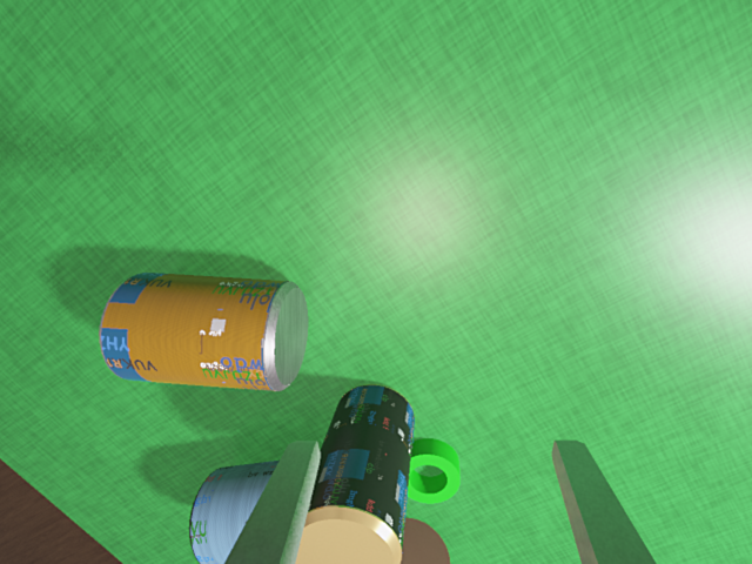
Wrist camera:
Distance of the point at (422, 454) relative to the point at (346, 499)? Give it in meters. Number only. 0.117
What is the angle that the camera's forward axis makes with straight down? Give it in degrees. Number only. 22
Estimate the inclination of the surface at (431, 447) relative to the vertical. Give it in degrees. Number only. 0
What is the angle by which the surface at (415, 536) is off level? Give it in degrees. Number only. 90
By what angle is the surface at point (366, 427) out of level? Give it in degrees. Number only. 90
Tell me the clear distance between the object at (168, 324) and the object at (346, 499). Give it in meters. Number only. 0.044
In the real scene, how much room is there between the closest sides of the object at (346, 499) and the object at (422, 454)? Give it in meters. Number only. 0.007
